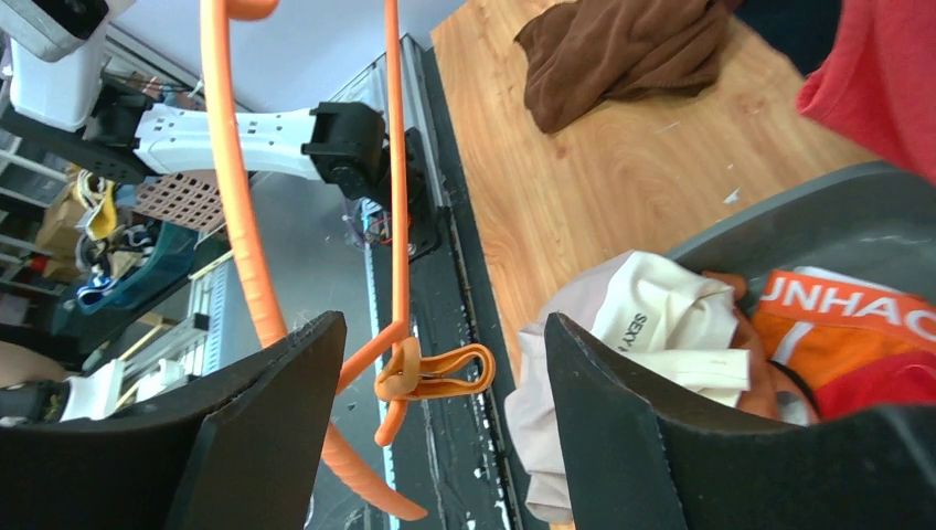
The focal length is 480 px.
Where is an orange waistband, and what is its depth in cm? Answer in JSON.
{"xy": [850, 315], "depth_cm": 27.4}
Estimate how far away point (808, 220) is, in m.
0.302
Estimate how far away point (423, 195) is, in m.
0.578
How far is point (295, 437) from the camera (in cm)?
10.5
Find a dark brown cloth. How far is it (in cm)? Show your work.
Pixel: (618, 45)
Edges: (526, 76), (728, 22)
Size in pixels = √((728 − 526)² + (76 − 22)²) = 209 px
Actual size ≈ 20.3 cm
Distance from the camera = focal length × actual size ÷ size in pixels = 480 × 20.3 ÷ 209 = 46.6 cm
